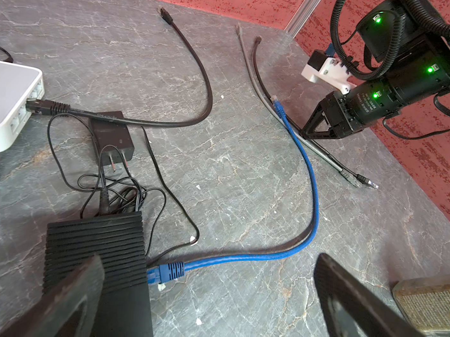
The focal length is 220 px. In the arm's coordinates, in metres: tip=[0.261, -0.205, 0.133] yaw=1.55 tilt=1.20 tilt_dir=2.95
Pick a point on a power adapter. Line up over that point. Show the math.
Power adapter: pixel (111, 133)
Going straight down, the gripper lands at: (146, 302)
Error right in the picture ≈ -0.066 m
Error up in the picture ≈ 0.134 m
Picture right, in the arm's axes = (cos(yaw), sin(yaw)) = (cos(1.55), sin(1.55)) = (0.021, 1.000)
Picture up, in the arm's axes = (-sin(yaw), cos(yaw)) = (-1.000, 0.021)
Move = error right × picture right + error up × picture up = -0.066 × (0.021, 1.000) + 0.134 × (-1.000, 0.021) = (-0.135, -0.063) m
New position = tip + move = (0.261, -0.205) + (-0.135, -0.063) = (0.126, -0.268) m
Length of the move = √((-0.135)² + (-0.063)²) = 0.149 m
Lined up before moving (within 0.02 m)? 0.149 ≥ 0.02, so no
